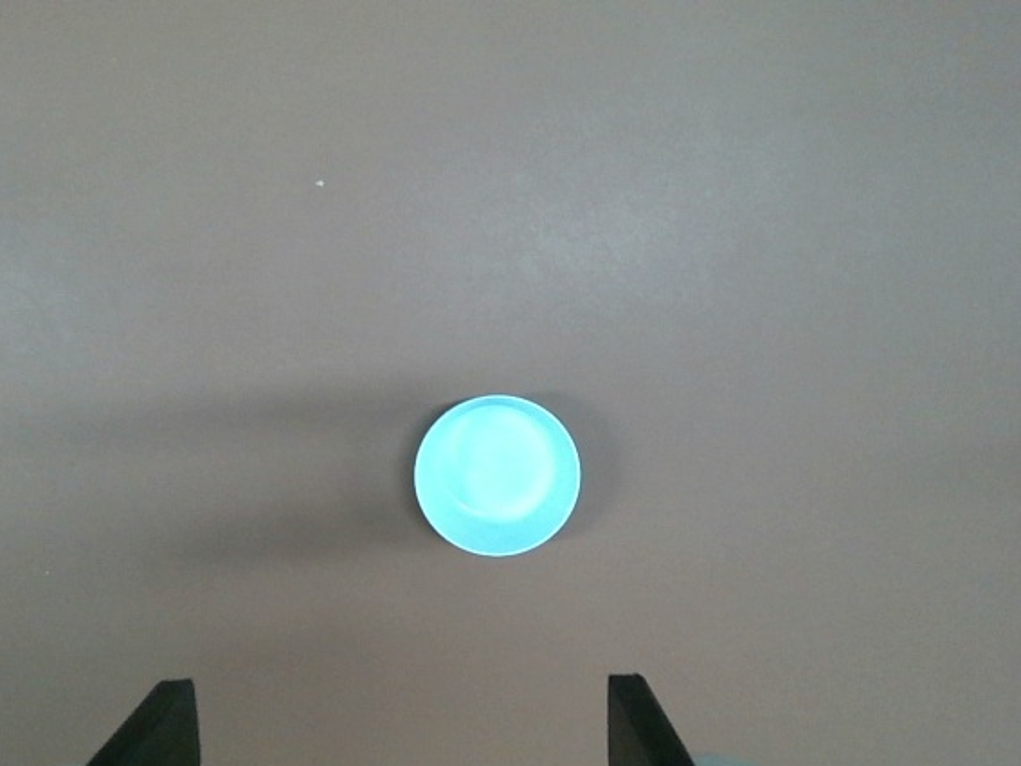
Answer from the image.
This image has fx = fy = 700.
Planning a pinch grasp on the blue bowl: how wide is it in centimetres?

12.6 centimetres.

